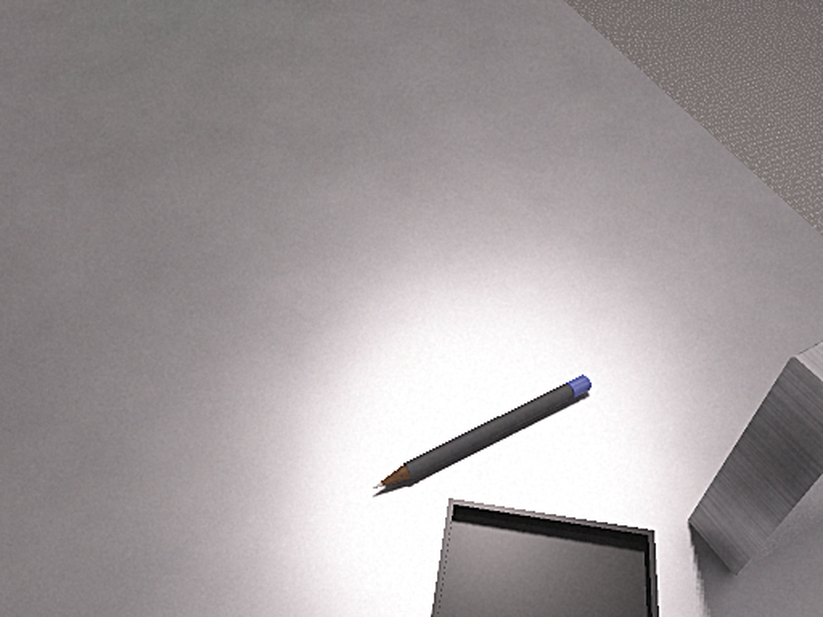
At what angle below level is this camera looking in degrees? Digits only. 48
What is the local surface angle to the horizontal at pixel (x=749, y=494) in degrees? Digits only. 90
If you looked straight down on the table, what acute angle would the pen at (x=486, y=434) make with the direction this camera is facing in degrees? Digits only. 60
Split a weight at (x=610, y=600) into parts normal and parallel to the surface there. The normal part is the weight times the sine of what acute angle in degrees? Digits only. 90
